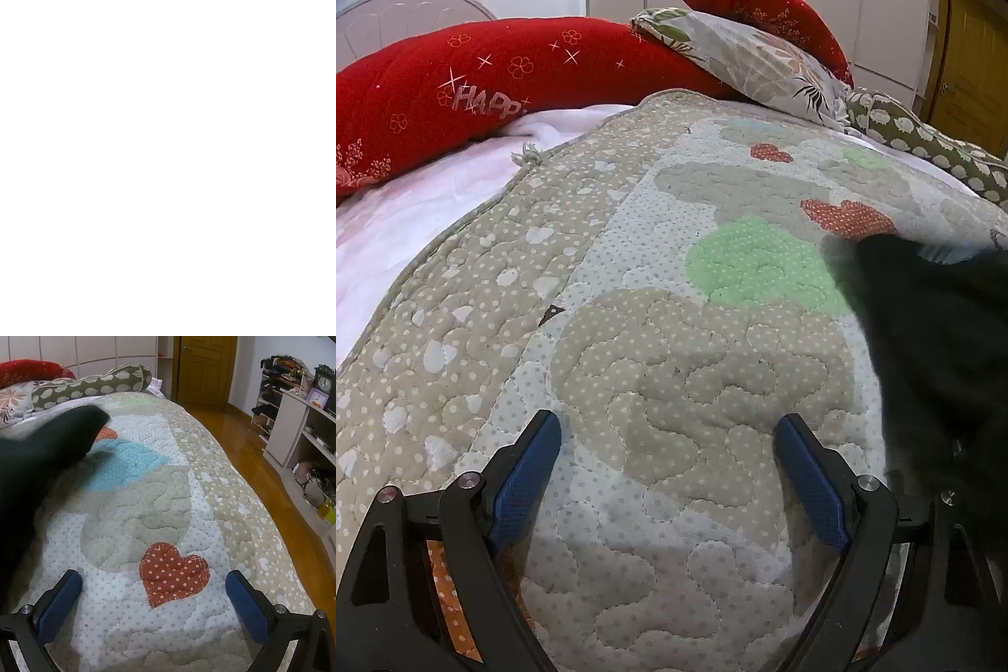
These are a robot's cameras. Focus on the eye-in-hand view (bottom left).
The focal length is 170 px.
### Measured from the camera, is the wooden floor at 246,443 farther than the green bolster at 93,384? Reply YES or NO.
YES

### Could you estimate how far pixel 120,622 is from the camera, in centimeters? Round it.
8 centimeters

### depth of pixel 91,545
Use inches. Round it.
4 inches

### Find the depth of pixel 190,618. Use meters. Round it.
0.08 meters

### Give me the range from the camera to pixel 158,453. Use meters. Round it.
0.18 meters

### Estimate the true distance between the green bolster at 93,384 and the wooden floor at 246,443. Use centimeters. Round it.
154 centimeters

